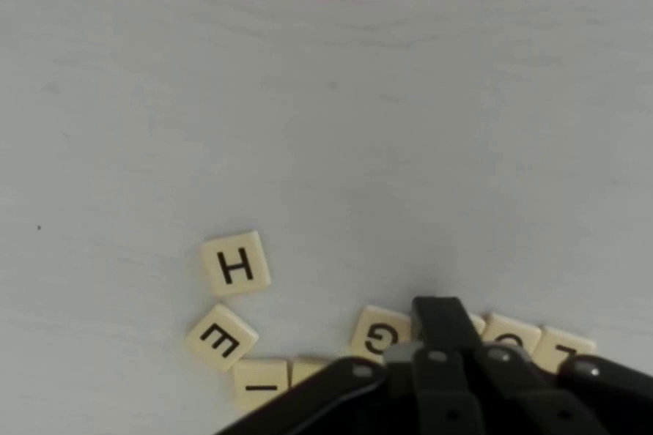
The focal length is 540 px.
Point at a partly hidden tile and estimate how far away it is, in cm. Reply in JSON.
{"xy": [260, 374], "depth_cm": 18.6}
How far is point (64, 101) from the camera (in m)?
0.156
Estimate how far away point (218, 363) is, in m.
0.185
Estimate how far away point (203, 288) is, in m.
0.177
